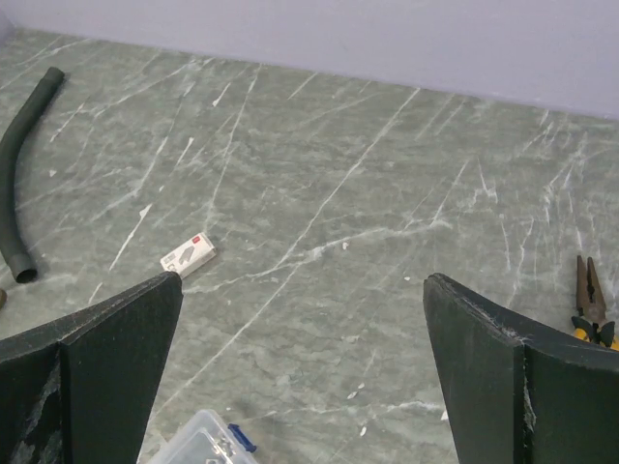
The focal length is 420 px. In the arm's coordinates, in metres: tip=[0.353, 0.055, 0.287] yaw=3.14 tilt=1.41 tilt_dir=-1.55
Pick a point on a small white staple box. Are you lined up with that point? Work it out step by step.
Small white staple box: pixel (194, 251)
Where the gripper would land if it went straight down: (359, 404)
Offset right in the image ≈ -0.175 m
Offset up in the image ≈ 0.161 m
Image right, in the arm's axes = (cos(yaw), sin(yaw)) = (cos(3.14), sin(3.14)) = (-1.000, 0.002)
Image up, in the arm's axes = (-sin(yaw), cos(yaw)) = (-0.002, -1.000)
Move = offset right × image right + offset up × image up = -0.175 × (-1.000, 0.002) + 0.161 × (-0.002, -1.000) = (0.175, -0.161) m
Target = tip + move = (0.353, 0.055) + (0.175, -0.161) = (0.528, -0.106) m
Distance to move = √(0.175² + (-0.161)²) = 0.238 m
Lined up (within 0.02 m)? 0.238 ≥ 0.02, so no
